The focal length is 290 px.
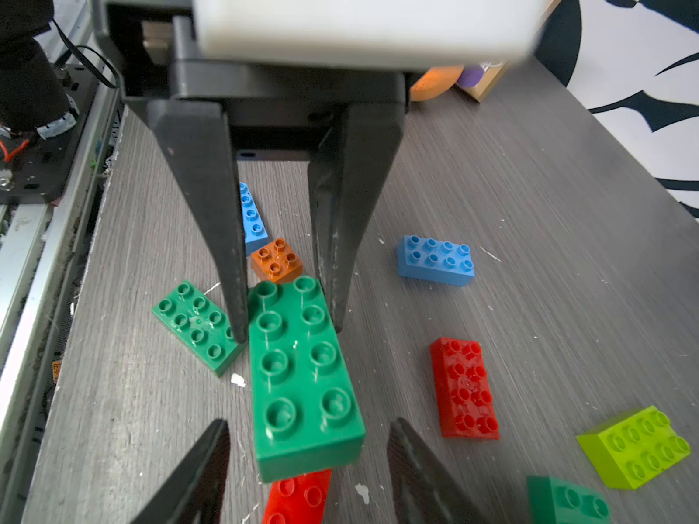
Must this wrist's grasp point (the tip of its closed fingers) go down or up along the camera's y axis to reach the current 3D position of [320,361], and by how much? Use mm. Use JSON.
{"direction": "up", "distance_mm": 20}

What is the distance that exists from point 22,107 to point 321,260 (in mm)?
329

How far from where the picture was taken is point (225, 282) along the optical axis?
10.0 cm

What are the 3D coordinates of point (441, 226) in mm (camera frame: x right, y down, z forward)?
(96, -35, 329)

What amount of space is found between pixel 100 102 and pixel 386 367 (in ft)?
1.322

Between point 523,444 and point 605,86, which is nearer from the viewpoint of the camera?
point 523,444

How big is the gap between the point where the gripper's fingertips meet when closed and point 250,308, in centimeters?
4.8

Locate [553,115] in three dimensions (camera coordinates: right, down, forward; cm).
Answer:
(33.4, -22.6, 53.5)

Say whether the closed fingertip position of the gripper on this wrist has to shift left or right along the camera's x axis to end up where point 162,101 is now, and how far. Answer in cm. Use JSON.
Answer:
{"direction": "left", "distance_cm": 4.2}

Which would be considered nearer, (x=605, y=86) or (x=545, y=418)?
(x=545, y=418)

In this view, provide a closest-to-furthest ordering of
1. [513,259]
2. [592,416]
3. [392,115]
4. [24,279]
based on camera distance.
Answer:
[392,115] → [24,279] → [592,416] → [513,259]

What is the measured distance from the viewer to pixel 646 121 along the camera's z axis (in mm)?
504

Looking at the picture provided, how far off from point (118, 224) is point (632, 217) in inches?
23.18

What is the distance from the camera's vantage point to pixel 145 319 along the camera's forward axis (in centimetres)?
20.7

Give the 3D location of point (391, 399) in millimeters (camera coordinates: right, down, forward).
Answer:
(30, 95, 222)

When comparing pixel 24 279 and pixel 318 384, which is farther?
pixel 24 279

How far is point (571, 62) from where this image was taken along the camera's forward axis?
1.933ft

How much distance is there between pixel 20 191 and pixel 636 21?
2.686ft

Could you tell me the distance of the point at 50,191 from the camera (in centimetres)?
22.8

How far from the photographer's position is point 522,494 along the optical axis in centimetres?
21.1

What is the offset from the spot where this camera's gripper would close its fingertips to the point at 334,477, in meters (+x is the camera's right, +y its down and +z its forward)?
(0.001, 0.077, 0.093)

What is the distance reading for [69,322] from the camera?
7.81 inches

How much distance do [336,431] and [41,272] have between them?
267 mm

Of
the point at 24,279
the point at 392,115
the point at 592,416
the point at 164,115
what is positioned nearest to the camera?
the point at 164,115

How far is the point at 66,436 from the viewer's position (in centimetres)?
16.1

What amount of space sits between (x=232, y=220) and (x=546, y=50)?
0.775 m

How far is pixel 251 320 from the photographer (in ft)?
0.356
